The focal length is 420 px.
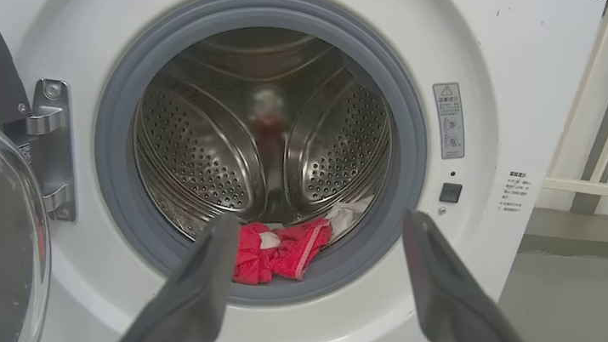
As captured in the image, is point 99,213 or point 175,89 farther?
point 175,89

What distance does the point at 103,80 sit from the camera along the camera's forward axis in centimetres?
37.9

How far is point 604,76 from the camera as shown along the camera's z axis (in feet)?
4.595

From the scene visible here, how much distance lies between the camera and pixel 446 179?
0.437m

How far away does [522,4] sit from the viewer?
365mm

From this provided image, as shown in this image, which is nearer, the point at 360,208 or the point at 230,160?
the point at 360,208

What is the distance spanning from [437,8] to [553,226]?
4.469 ft

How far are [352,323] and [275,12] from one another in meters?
0.355

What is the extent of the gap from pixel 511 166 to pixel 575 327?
0.864m

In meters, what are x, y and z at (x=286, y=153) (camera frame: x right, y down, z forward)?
(-0.030, -0.031, 0.778)

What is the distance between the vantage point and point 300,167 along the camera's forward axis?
0.786m

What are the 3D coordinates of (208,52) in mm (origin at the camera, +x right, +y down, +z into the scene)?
(-160, -200, 713)

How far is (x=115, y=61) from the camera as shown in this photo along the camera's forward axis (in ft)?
1.229

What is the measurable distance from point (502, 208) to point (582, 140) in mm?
1334

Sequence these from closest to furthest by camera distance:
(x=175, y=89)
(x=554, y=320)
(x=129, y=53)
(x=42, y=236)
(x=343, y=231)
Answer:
(x=42, y=236)
(x=129, y=53)
(x=343, y=231)
(x=175, y=89)
(x=554, y=320)

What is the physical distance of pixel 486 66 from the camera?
15.04 inches

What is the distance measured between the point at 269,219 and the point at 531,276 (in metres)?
0.891

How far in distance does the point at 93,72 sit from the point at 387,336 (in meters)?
0.418

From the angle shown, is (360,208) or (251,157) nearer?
(360,208)

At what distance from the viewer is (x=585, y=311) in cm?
106.9

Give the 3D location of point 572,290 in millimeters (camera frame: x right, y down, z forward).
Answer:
(798, 355, 1169)

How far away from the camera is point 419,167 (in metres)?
0.426

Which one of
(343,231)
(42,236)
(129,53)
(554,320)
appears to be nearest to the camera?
(42,236)
